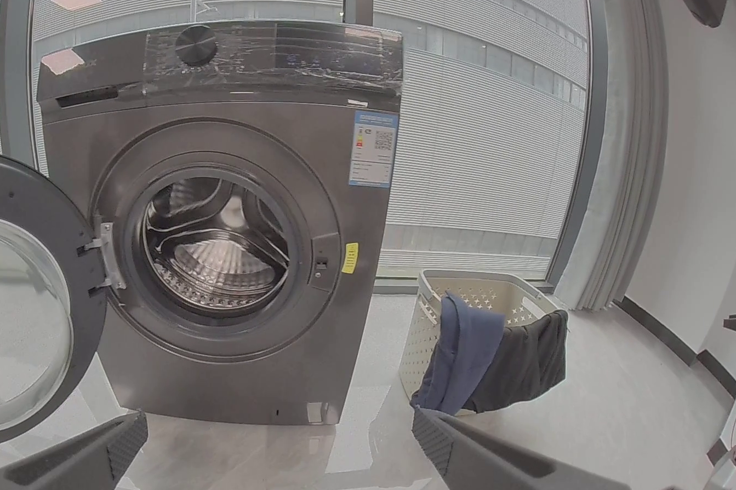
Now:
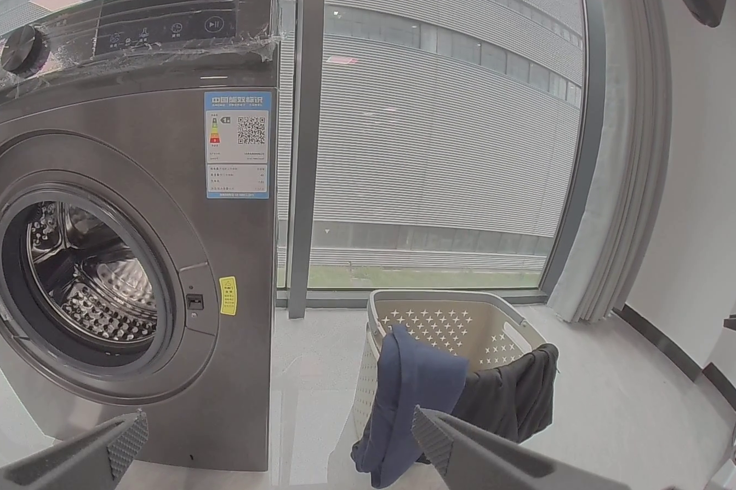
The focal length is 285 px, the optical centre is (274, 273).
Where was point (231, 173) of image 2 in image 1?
[367, 168]
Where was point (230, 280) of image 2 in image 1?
[355, 245]
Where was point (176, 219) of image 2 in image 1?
[320, 198]
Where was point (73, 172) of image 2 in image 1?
[234, 155]
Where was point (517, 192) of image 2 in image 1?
[527, 193]
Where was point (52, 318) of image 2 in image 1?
[160, 288]
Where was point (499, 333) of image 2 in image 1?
[518, 306]
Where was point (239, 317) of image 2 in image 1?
[354, 276]
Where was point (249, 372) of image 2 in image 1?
[350, 323]
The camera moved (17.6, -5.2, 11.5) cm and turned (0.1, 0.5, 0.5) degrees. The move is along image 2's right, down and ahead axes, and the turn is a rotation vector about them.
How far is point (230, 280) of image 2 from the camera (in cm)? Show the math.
Same point in image 1: (355, 245)
Lens distortion: small
With the camera's turn undone = (355, 245) rotated by (-0.1, -0.5, -0.5) degrees = (352, 245)
Parallax in x = 352 − 230 = 122 px
Pixels from centre = 352 − 274 = 78 px
Depth = (focal length × move right − pixels from centre × move ahead) ÷ parallax = (285 × 17.6 − 78 × 11.5) ÷ 122 = (5016 − 897) ÷ 122 = 4119 ÷ 122 = 33.8 cm
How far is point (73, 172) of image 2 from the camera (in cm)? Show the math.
Same point in image 1: (234, 155)
Lens distortion: too large to triangulate
Estimated depth ≈ 28.7 cm
